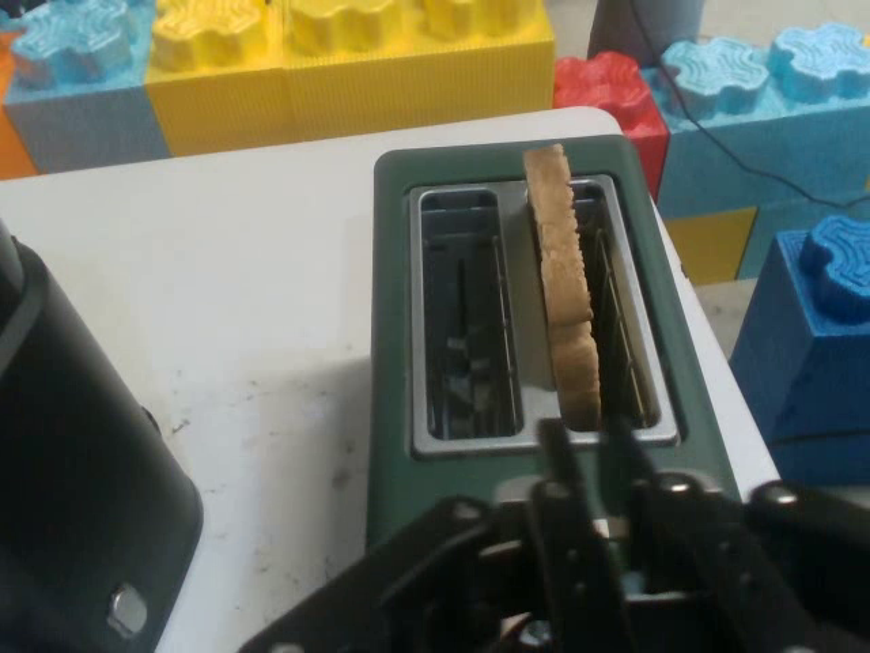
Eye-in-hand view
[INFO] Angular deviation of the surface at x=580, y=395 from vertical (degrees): 18
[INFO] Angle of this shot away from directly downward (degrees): 40
